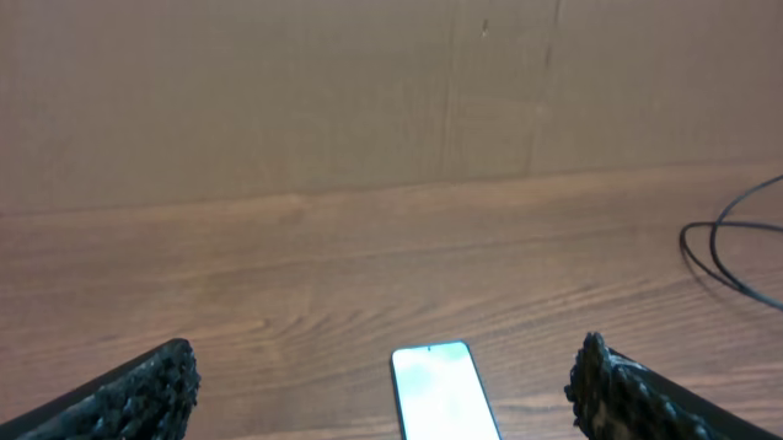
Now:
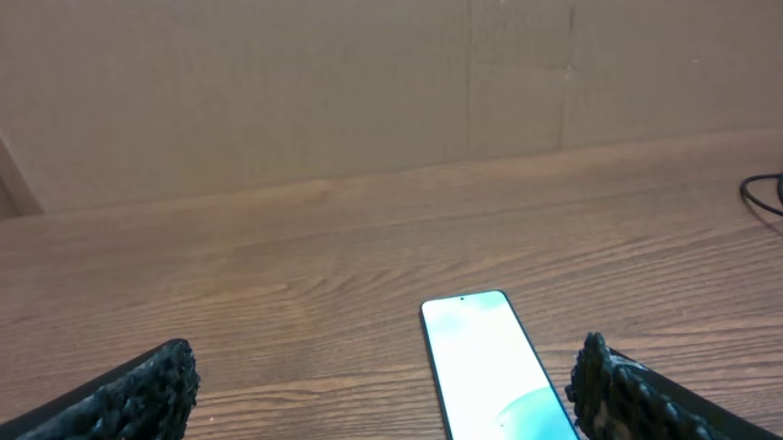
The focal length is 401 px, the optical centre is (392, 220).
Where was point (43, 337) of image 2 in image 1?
[15, 374]
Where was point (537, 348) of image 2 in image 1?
[493, 403]
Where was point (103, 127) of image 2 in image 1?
[65, 133]
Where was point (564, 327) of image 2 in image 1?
[518, 381]
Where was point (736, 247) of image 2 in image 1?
[669, 301]
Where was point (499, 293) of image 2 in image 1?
[462, 344]
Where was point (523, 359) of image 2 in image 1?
[480, 417]
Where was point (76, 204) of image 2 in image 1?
[35, 208]
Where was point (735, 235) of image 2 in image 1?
[670, 287]
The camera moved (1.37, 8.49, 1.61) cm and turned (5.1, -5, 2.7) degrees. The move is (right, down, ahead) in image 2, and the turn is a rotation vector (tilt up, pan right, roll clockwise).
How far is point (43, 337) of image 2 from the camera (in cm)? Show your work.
Same point in image 1: (15, 374)
Lens distortion: small
Corrected for the turn = (15, 374) rotated by (-5.1, 5, -2.7) degrees = (71, 420)
Shift in y = 420 - 337 = 83 px
Pixels from centre = 420 - 220 = 200 px
Depth = (focal length * move down - pixels from centre * move ahead) / shift = (401 * 8.49 - 200 * 1.61) / 83 = (3404.49 - 322) / 83 = 3082.49 / 83 = 37.1 cm
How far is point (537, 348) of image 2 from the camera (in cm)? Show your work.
Same point in image 1: (493, 403)
Lens distortion: small
Corrected for the turn = (493, 403) rotated by (-5.1, 5, -2.7) degrees = (547, 448)
Shift in y = 448 - 348 = 100 px
Pixels from centre = 448 - 220 = 228 px
Depth = (focal length * move down - pixels from centre * move ahead) / shift = (401 * 8.49 - 228 * 1.61) / 100 = (3404.49 - 367.08) / 100 = 3037.41 / 100 = 30.4 cm
